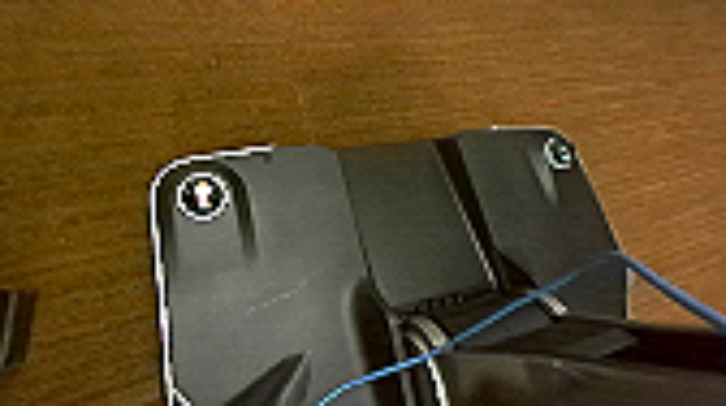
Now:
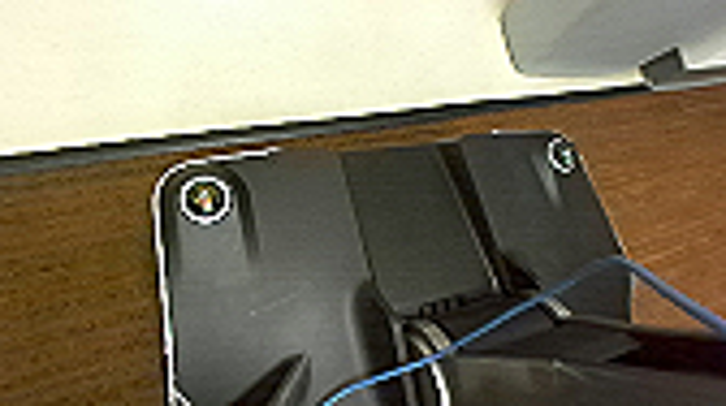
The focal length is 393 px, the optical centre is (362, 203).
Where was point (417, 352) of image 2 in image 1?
[413, 347]
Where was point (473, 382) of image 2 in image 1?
[469, 378]
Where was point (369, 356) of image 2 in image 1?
[366, 352]
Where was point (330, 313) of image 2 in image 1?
[327, 309]
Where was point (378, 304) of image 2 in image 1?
[374, 300]
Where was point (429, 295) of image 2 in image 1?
[426, 291]
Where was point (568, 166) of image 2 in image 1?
[564, 162]
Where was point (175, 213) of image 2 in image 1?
[170, 209]
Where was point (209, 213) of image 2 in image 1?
[205, 209]
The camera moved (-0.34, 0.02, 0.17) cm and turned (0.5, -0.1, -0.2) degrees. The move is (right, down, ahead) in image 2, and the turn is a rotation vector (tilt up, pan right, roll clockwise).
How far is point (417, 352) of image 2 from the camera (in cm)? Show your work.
In image 1: (413, 347)
Lens distortion: small
Corrected for the turn = (413, 347) rotated by (-0.5, 0.1, 0.2) degrees = (413, 351)
Shift in x = 413 - 417 = -4 px, too small to triangulate
Estimated depth ≈ 39.7 cm
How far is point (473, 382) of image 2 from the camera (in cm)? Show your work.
In image 1: (469, 378)
Lens distortion: small
Corrected for the turn = (469, 378) rotated by (-0.5, 0.1, 0.2) degrees = (470, 383)
Shift in x = 470 - 473 = -3 px, too small to triangulate
Estimated depth ≈ 34.2 cm
